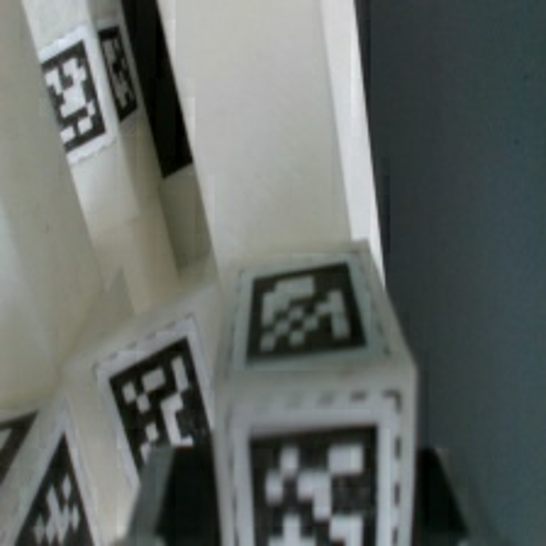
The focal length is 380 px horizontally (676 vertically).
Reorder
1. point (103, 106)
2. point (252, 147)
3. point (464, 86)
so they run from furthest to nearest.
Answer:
point (464, 86) → point (103, 106) → point (252, 147)

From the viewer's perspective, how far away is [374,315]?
0.209ft

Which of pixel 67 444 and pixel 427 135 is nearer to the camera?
pixel 67 444

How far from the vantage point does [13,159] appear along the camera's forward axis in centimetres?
8.9

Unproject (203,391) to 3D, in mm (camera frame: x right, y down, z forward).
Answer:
(-18, 17, 96)

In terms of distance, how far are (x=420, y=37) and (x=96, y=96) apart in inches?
5.46

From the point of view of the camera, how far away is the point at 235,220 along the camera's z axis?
8.6 centimetres

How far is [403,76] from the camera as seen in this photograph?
17.8 centimetres

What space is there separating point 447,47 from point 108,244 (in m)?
0.157

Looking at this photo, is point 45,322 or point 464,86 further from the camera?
point 464,86

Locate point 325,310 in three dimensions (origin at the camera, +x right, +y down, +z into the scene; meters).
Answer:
(0.008, 0.004, 0.067)

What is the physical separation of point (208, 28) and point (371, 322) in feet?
0.152

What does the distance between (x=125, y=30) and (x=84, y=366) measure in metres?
0.107

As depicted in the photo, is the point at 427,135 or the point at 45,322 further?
the point at 427,135

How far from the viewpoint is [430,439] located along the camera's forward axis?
0.218m

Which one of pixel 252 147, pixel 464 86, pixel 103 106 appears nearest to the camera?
pixel 252 147

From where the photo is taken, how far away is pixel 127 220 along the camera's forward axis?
0.520 ft

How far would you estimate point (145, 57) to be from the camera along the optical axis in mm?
173

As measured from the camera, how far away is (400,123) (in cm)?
18.2

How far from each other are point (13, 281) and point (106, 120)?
0.073 meters

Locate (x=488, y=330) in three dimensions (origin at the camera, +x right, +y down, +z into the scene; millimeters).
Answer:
(113, 19, 207)

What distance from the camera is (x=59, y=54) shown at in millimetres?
144

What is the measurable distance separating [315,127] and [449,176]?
0.130 metres
